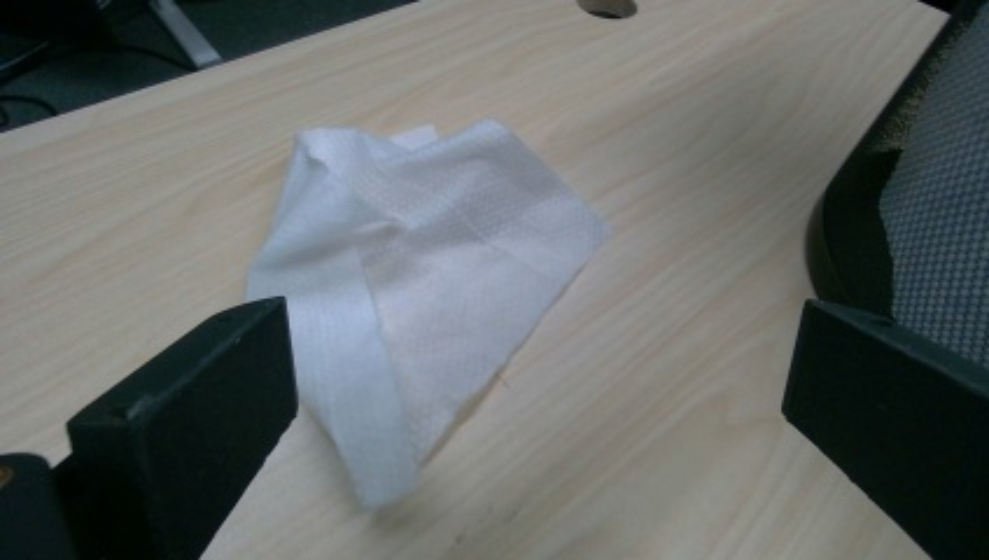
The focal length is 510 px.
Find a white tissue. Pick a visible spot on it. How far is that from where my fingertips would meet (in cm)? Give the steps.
Where the fingertips would meet: pixel (537, 313), depth ≈ 11.4 cm
White tissue: pixel (435, 239), depth ≈ 24.3 cm
Forward = object depth - fingertip depth = 24.3 - 11.4 = 12.9 cm
Right of the fingertips ≈ -3.8 cm
Down from the fingertips ≈ -2.7 cm
Distance = √(forward² + right² + down²) = √(12.9² + (-3.8)² + (-2.7)²) = 13.7 cm
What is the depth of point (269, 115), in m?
0.30
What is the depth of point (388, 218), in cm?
23.5
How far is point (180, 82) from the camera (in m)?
0.31
